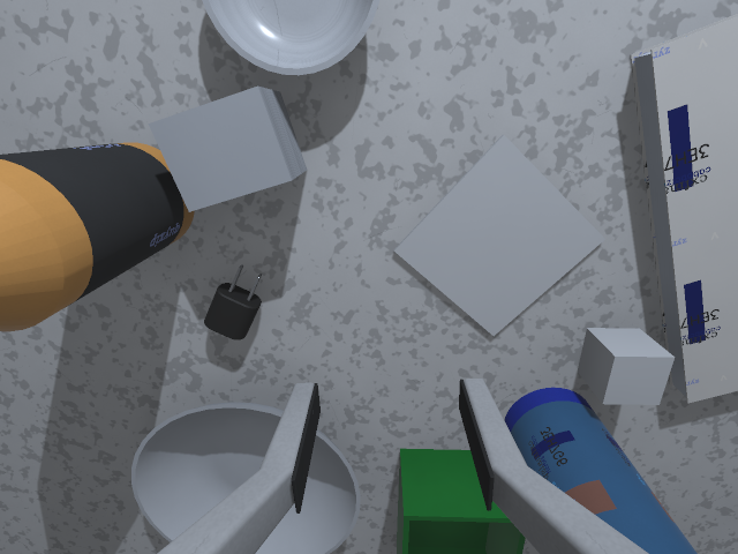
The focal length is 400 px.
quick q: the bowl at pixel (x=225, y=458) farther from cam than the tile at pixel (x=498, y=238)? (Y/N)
Y
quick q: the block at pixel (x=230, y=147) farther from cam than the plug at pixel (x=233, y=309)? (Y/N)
N
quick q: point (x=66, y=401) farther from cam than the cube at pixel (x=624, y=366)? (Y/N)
Y
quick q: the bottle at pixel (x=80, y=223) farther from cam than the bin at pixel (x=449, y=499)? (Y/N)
N
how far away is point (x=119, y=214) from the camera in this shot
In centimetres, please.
17.7
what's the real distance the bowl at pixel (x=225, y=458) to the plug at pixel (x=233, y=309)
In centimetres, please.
14.5
